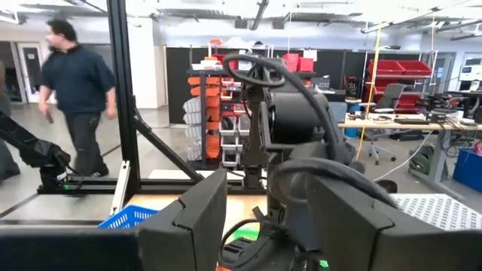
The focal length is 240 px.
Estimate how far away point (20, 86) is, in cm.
489.8
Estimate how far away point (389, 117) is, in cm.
250.9
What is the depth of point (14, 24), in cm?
467.7
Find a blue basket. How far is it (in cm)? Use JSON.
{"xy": [132, 214], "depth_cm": 56.0}
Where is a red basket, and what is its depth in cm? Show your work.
Pixel: (416, 68)
Edge pixels: (403, 68), (429, 68)
Span in pixels = 429 - 403 = 26 px
True span ≈ 46.7 cm
Distance from the camera = focal length * true span / span in pixels = 240 * 46.7 / 26 = 431.1 cm
